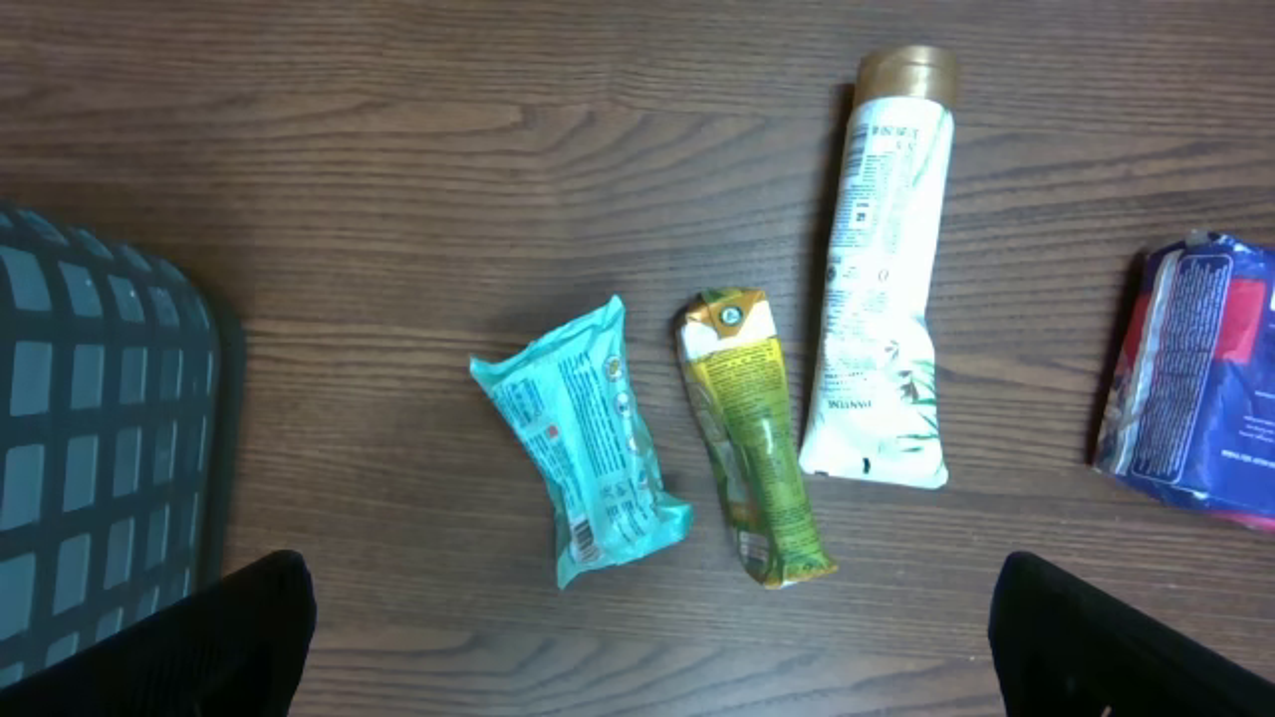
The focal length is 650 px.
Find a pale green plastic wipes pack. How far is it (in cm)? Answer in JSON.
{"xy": [560, 391], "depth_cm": 31.6}
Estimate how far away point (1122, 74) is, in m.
0.341
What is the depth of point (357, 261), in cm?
35.1
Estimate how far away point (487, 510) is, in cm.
34.9
